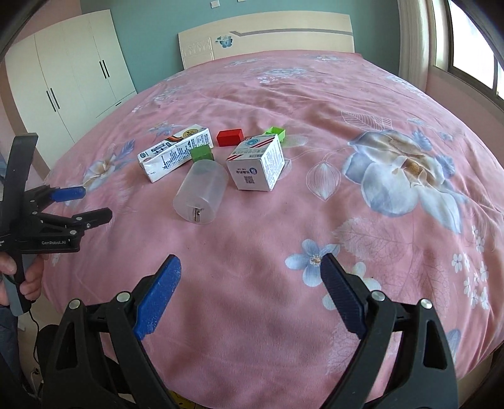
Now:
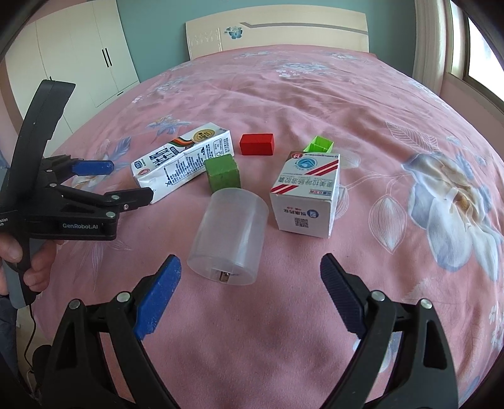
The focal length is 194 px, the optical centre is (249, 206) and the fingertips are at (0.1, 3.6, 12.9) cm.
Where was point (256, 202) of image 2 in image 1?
[218, 167]
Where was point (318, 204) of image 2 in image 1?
[254, 162]
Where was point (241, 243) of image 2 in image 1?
[205, 189]
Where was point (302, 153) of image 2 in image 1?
[252, 136]
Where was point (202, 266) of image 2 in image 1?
[182, 207]
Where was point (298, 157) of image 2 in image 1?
[248, 139]
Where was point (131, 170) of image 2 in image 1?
[138, 159]
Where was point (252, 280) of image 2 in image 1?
[213, 214]
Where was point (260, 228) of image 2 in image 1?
[220, 183]
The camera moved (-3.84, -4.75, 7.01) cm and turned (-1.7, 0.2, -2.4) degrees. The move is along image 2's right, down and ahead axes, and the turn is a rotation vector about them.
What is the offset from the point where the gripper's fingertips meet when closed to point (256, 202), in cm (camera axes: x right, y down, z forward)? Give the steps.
In image 1: (218, 167)
Lens distortion: small
Corrected for the turn = (218, 167) rotated by (1.7, -0.2, 2.4) degrees = (219, 160)
Shift in y = 160 − 202 = -42 px
Pixels from centre = 160 − 206 = -46 px
Depth = (focal length × move down − pixels from centre × move ahead) ÷ shift = (194 × (-4.75) − (-46) × 7.01) ÷ (-42) = (-921.5 − (-322.46)) ÷ (-42) = -599.04 ÷ (-42) = 14.3 cm
Right of the camera = (x − centre x) × depth ÷ focal length = (256 − 249) × 14.3 ÷ 194 = 0.5 cm
Down from the camera = (y − centre y) × depth ÷ focal length = (202 − 206) × 14.3 ÷ 194 = -0.3 cm
Offset = (right, down, depth) − fingertips = (0.5, -0.3, 14.3) − (0.1, 3.6, 12.9) = (0.4, -3.9, 1.4) cm
If I closed now, would that point be between the fingertips? no
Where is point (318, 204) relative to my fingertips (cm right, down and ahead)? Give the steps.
In image 1: (254, 162)
Lens distortion: small
Corrected for the turn = (254, 162) rotated by (1.7, -0.2, 2.4) degrees = (255, 156)
Shift in x = 255 − 318 = -63 px
Pixels from centre = 255 − 249 = 6 px
Depth = (focal length × move right − pixels from centre × move ahead) ÷ shift = (194 × (-3.84) − 6 × 7.01) ÷ (-63) = (-744.96 − 42.06) ÷ (-63) = -787.02 ÷ (-63) = 12.5 cm
Right of the camera ≈ 4.6 cm
Down from the camera ≈ -0.2 cm
Offset = (right, down, depth) − fingertips = (4.6, -0.2, 12.5) − (0.1, 3.6, 12.9) = (4.5, -3.8, -0.4) cm
If I closed now, would that point be between the fingertips? no
